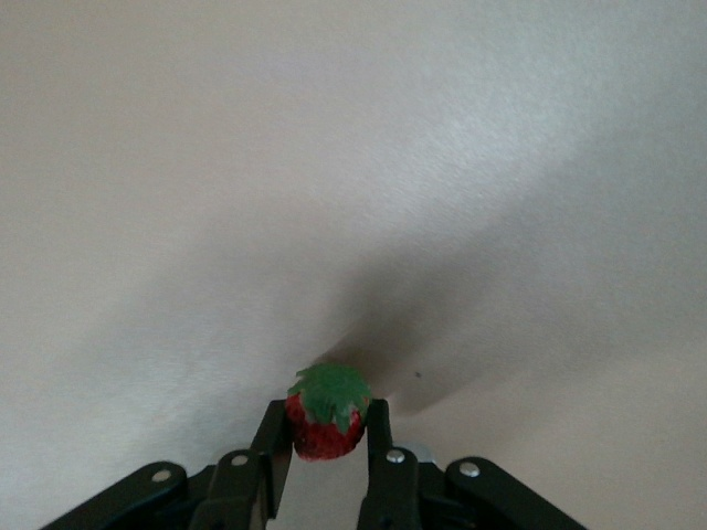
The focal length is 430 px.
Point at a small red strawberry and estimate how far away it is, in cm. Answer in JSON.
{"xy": [329, 398], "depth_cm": 14.1}
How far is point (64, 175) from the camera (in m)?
0.174
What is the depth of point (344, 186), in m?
0.164
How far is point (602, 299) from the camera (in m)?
0.160
